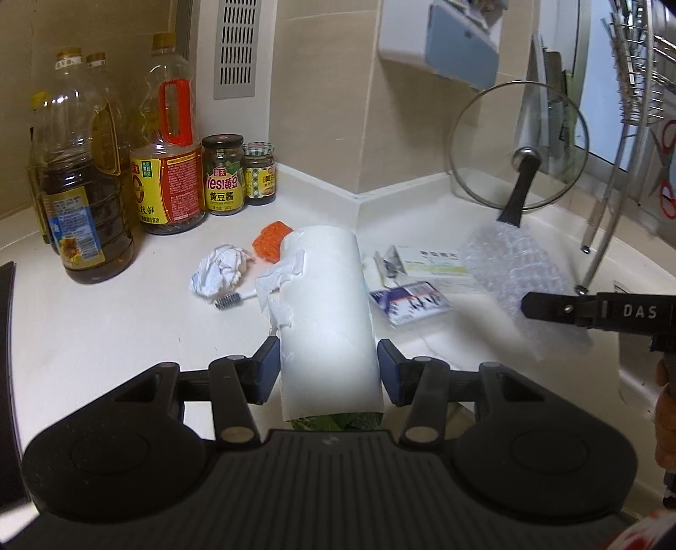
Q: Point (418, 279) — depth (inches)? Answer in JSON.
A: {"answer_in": 14.2}
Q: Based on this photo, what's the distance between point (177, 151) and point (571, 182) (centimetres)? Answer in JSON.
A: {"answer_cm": 80.0}
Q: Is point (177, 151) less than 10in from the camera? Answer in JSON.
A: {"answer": false}
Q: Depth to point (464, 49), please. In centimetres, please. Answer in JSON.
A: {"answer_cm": 34.4}
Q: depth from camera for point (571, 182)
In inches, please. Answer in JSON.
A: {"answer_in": 22.2}
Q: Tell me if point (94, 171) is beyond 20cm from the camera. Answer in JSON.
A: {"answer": true}
